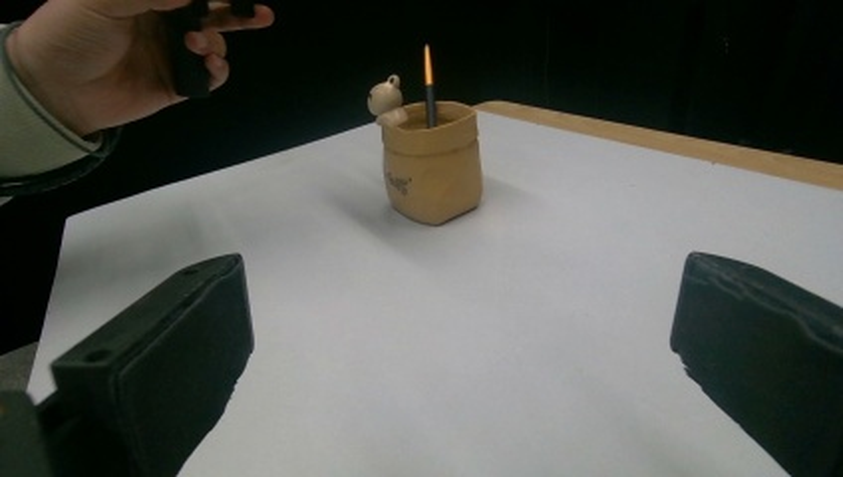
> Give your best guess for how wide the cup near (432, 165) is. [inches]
2.9 inches
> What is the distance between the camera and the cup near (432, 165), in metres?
0.314 metres
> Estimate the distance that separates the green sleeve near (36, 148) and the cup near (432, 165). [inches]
10.3 inches
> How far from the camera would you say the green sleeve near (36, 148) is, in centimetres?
28.0 centimetres
